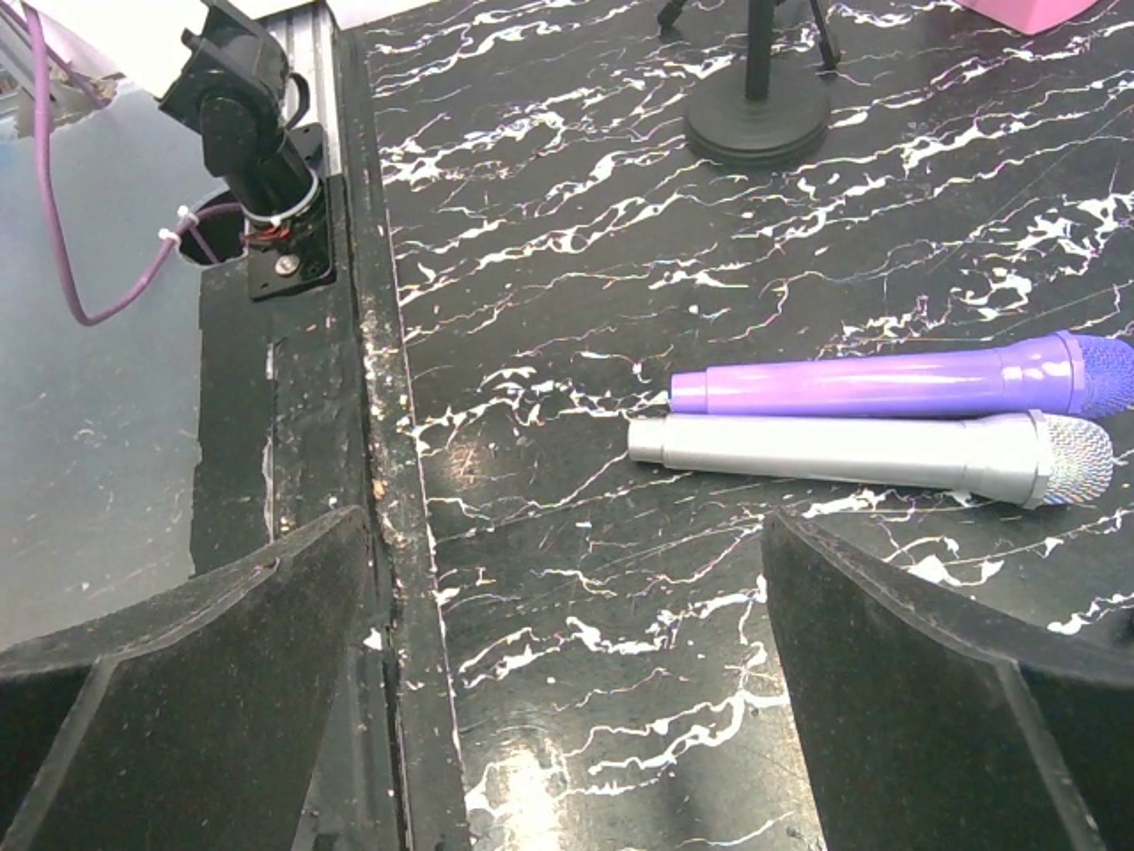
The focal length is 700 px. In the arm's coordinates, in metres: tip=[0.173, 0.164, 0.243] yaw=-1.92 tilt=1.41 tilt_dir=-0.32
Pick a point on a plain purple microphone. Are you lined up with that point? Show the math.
Plain purple microphone: pixel (1065, 373)
Spot straight below the gripper: (641, 712)
Error right in the picture ≈ 0.225 m
Error up in the picture ≈ 0.146 m
Picture right, in the arm's axes = (cos(yaw), sin(yaw)) = (cos(-1.92), sin(-1.92)) = (-0.342, -0.940)
Picture up, in the arm's axes = (-sin(yaw), cos(yaw)) = (0.940, -0.342)
Move = error right · picture right + error up · picture up = 0.225 · (-0.342, -0.940) + 0.146 · (0.940, -0.342) = (0.060, -0.261) m
Goal = tip + move = (0.173, 0.164) + (0.060, -0.261) = (0.233, -0.097) m
Length of the move = √(0.060² + (-0.261)²) = 0.268 m
Lined up (within 0.02 m)? 0.268 ≥ 0.02, so no
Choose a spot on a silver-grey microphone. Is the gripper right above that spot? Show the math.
Silver-grey microphone: pixel (1030, 460)
Spot straight below the gripper: (641, 712)
Error right in the picture ≈ 0.193 m
Error up in the picture ≈ 0.100 m
Picture right, in the arm's axes = (cos(yaw), sin(yaw)) = (cos(-1.92), sin(-1.92)) = (-0.342, -0.940)
Picture up, in the arm's axes = (-sin(yaw), cos(yaw)) = (0.940, -0.342)
Move = error right · picture right + error up · picture up = 0.193 · (-0.342, -0.940) + 0.100 · (0.940, -0.342) = (0.028, -0.216) m
Goal = tip + move = (0.173, 0.164) + (0.028, -0.216) = (0.201, -0.052) m
Length of the move = √(0.028² + (-0.216)²) = 0.218 m
Lined up (within 0.02 m)? 0.218 ≥ 0.02, so no
